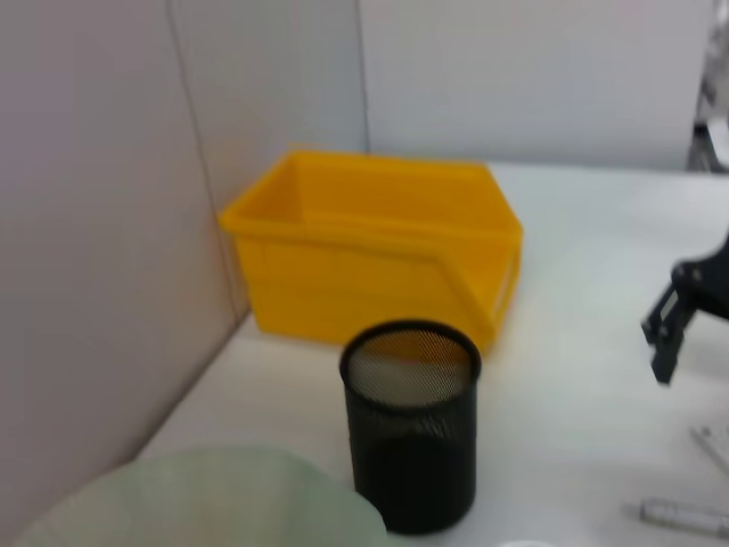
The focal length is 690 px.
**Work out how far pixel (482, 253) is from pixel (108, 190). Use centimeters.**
About 31.5 cm

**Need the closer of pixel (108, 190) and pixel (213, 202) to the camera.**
Pixel (108, 190)

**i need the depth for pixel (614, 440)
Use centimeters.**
About 45.8 cm

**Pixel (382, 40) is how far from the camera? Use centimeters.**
About 87.4 cm

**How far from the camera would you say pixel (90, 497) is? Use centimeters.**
About 39.6 cm

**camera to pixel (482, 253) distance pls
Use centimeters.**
About 61.1 cm

